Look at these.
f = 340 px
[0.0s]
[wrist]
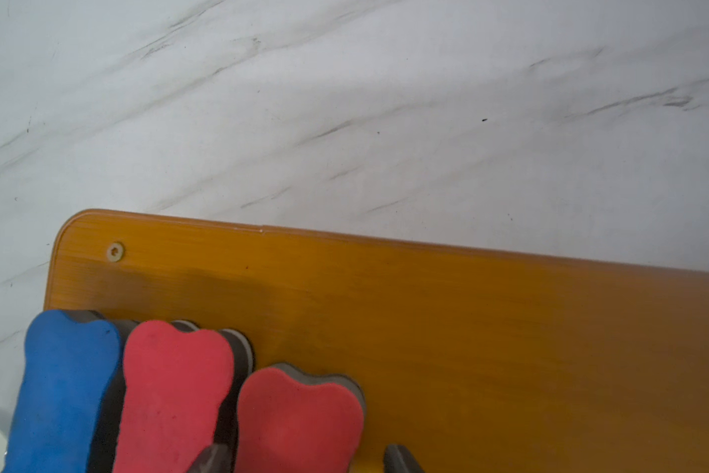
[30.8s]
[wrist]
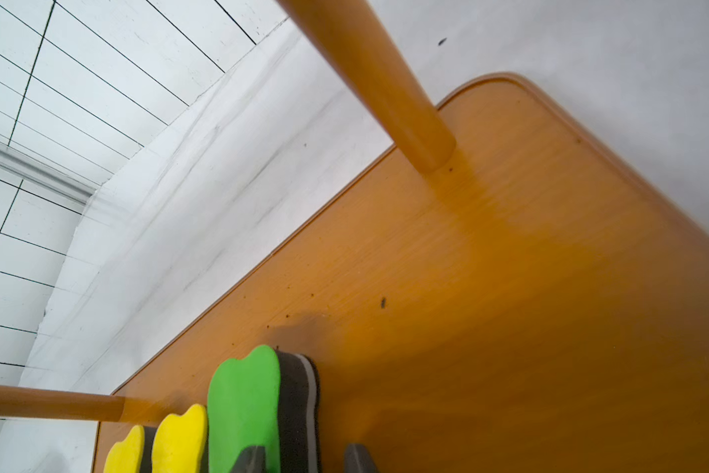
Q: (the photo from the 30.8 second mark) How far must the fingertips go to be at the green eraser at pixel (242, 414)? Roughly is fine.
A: 25 millimeters.
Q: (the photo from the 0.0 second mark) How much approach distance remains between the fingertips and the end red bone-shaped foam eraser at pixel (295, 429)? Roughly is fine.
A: 7 millimeters.
